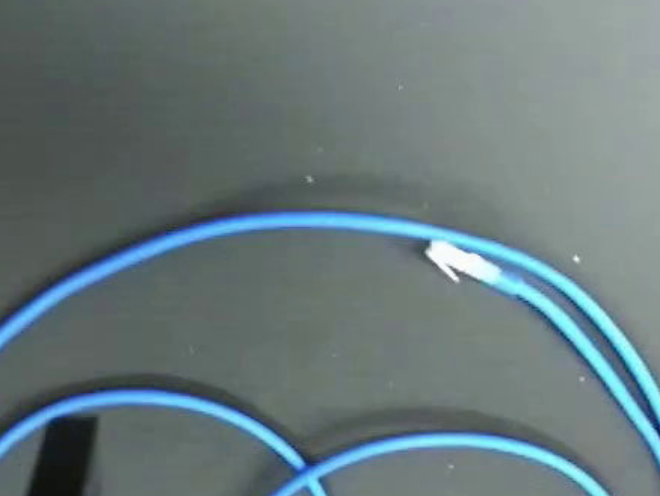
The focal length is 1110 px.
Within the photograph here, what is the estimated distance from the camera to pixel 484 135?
470mm

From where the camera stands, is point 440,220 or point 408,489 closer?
point 440,220

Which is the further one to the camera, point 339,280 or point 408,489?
point 408,489

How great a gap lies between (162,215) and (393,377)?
0.130m

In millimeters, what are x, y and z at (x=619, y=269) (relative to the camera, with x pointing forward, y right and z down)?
(496, 123, 11)

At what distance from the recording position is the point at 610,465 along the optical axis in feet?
1.752

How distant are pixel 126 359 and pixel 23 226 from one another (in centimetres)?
7.8

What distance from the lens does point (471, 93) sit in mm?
463

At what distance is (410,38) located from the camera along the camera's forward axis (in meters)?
0.453

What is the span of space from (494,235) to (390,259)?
0.045 metres

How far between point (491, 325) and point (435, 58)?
0.123 meters

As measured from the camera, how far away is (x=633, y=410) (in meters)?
0.518

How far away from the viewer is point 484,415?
1.709 ft

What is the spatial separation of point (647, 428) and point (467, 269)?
0.390 ft

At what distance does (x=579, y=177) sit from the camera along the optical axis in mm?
479

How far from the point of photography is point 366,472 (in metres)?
0.529

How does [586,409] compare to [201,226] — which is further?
[586,409]

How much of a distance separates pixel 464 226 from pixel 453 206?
1.0 centimetres

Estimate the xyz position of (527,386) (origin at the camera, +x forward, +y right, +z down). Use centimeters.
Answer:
(51.6, 8.9, 6.4)

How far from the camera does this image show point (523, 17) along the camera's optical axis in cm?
45.2

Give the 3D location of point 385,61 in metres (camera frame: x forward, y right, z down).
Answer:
(0.456, 0.021, -0.074)
